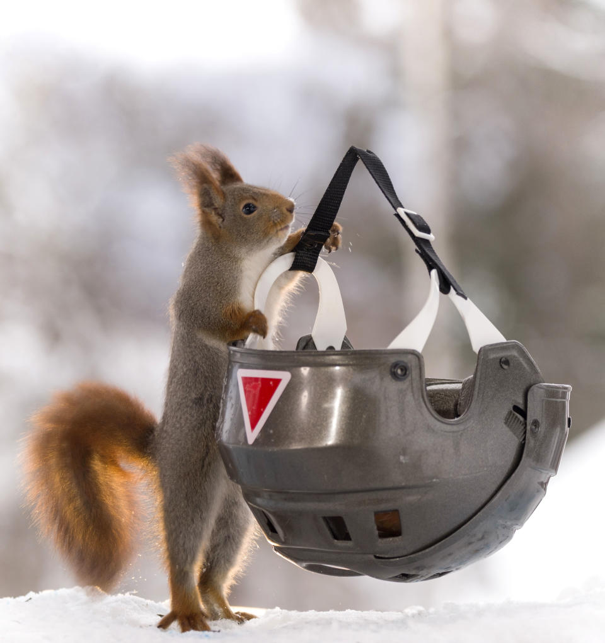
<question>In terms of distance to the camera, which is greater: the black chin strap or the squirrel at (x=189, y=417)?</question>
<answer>the squirrel</answer>
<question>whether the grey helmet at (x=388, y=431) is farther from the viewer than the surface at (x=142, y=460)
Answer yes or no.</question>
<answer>no</answer>
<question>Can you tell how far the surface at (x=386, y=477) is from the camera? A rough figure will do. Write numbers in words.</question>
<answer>five hundred eighty-six millimetres</answer>
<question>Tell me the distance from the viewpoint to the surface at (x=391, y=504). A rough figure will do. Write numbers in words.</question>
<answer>five hundred ninety-five millimetres</answer>
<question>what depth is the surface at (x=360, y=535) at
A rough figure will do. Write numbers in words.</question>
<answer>six hundred eight millimetres</answer>
